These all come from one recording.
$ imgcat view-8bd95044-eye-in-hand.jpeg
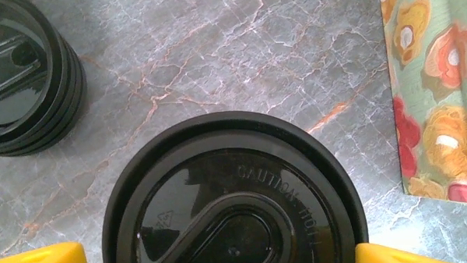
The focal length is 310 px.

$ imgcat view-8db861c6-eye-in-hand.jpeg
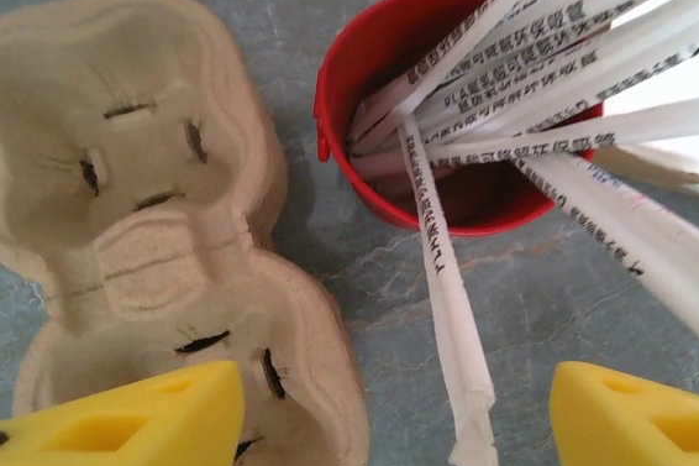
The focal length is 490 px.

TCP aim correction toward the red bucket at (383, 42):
0.2 in left; 1.8 in up
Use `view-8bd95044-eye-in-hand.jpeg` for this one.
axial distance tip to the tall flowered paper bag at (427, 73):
4.3 in
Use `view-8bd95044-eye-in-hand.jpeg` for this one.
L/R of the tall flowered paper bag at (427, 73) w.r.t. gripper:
Right
